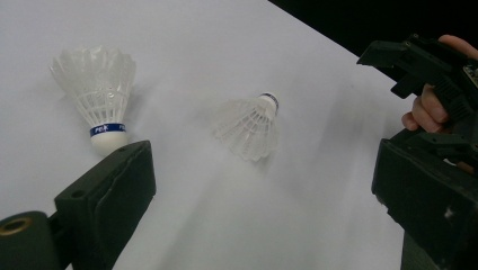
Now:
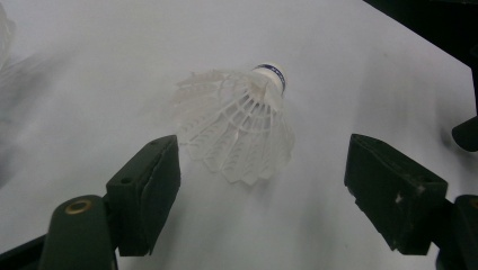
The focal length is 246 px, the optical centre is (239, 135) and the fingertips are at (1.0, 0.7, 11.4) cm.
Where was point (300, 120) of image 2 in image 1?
[287, 128]
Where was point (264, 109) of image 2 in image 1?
[265, 120]
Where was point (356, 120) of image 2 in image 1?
[325, 130]
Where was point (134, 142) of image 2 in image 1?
[191, 136]
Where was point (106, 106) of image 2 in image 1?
[175, 114]
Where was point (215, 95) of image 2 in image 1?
[237, 110]
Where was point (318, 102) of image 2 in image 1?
[300, 117]
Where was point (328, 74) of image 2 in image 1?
[309, 99]
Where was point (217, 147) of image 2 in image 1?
[236, 141]
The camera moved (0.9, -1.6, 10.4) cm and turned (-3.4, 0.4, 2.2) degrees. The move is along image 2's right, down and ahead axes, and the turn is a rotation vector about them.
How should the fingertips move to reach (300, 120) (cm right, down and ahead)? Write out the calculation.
Match in image 1: (287, 128)
Lens distortion: small, but the parallax is too slight for a reliable depth
Estimated depth: about 17.5 cm
Right of the camera = (x - centre x) * depth / focal length = (300 - 239) * 17.5 / 246 = 4.3 cm
Down from the camera = (y - centre y) * depth / focal length = (120 - 135) * 17.5 / 246 = -1.1 cm
From the fingertips = (right, down, depth) - fingertips = (4.3, -1.1, 17.5) - (1.0, 0.7, 11.4) = (3.3, -1.8, 6.1) cm
Between the fingers? no
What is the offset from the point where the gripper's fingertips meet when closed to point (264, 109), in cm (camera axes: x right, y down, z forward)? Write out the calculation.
Match in image 1: (265, 120)
Lens distortion: small
Corrected for the turn = (265, 120) rotated by (3.4, -0.4, -2.2) degrees = (263, 104)
Disparity in y = 104 - 109 = -5 px, too small to triangulate
Estimated depth: about 16.8 cm
Right of the camera = (x - centre x) * depth / focal length = (264 - 239) * 16.8 / 246 = 1.7 cm
Down from the camera = (y - centre y) * depth / focal length = (109 - 135) * 16.8 / 246 = -1.8 cm
From the fingertips = (right, down, depth) - fingertips = (1.7, -1.8, 16.8) - (1.0, 0.7, 11.4) = (0.7, -2.5, 5.4) cm
Between the fingers? no
